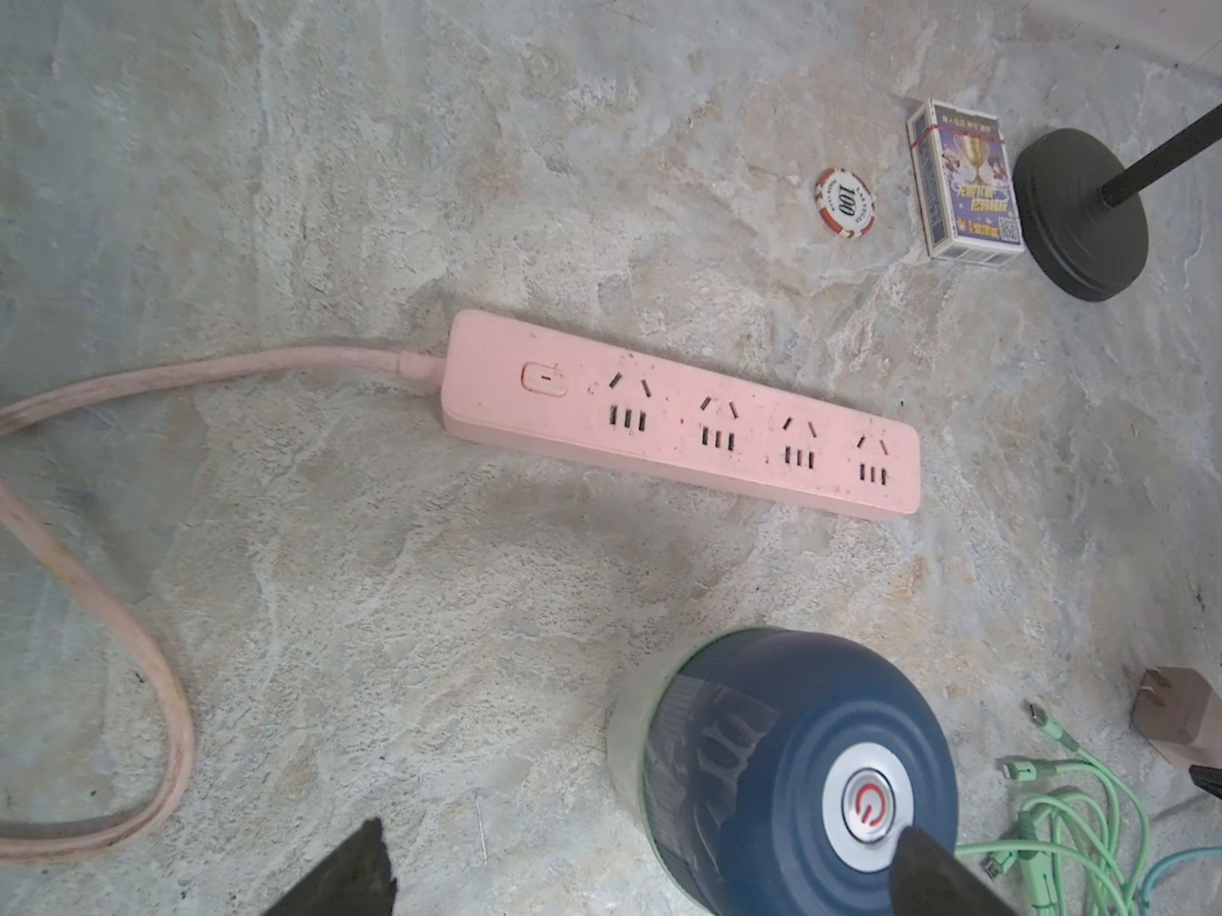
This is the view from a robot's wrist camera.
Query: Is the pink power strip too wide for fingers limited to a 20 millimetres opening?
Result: yes
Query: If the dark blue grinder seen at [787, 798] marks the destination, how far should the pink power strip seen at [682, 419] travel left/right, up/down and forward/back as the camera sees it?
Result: 18 millimetres to the right, 102 millimetres down, 104 millimetres back
